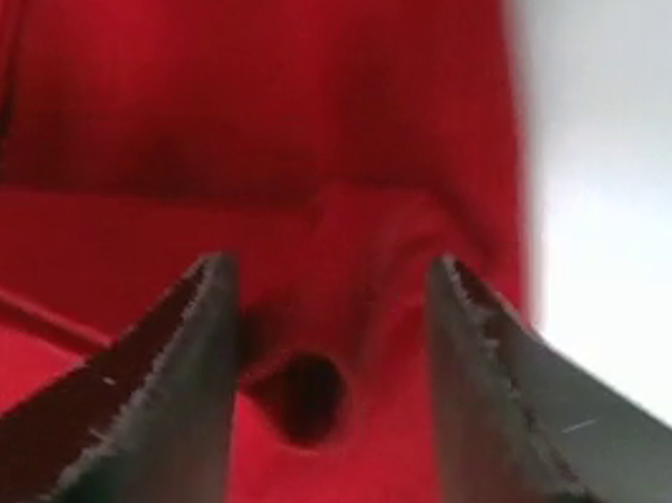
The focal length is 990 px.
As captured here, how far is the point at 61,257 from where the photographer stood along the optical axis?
182 mm

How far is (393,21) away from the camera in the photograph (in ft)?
0.529

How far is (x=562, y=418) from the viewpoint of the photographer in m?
0.082

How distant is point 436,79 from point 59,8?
0.247 feet

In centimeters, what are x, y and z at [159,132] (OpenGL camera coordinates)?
(-3.3, 2.3, -18.6)

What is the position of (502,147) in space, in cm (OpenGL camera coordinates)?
(2.7, 1.7, -16.3)

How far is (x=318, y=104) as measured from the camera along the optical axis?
172 millimetres

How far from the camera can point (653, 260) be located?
16.2 cm

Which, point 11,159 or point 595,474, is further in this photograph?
point 11,159

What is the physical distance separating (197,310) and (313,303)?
0.181ft

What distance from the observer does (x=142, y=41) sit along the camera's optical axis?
0.180m

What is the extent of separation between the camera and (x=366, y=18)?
163 millimetres

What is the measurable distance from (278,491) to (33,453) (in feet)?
0.421

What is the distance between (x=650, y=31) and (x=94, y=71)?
101 mm

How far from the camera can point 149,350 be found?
102 millimetres

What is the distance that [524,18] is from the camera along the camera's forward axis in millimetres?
155

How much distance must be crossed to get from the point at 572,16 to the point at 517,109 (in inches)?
0.70

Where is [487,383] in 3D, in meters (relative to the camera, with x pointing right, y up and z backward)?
(0.014, -0.013, -0.094)

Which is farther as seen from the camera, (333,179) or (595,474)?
(333,179)

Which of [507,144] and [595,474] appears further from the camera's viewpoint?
[507,144]

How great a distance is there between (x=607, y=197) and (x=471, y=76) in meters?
0.030
